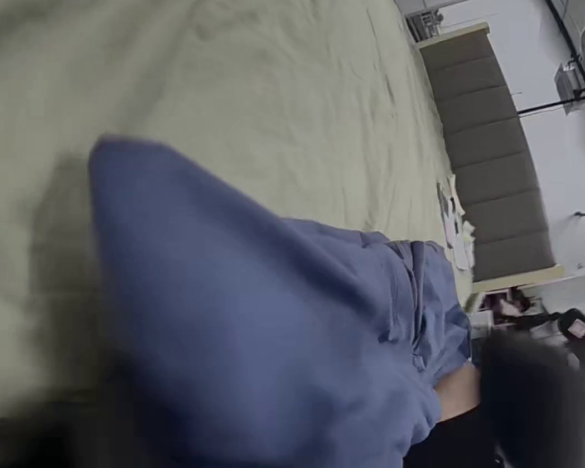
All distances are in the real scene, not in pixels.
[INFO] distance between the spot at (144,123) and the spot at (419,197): 0.457 metres
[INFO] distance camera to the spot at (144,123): 0.098 metres
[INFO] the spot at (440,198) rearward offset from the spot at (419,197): 0.260 metres
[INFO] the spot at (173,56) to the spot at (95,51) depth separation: 0.029 metres
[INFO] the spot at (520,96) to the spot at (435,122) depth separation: 4.911 metres
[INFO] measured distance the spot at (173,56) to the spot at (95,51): 0.036 metres
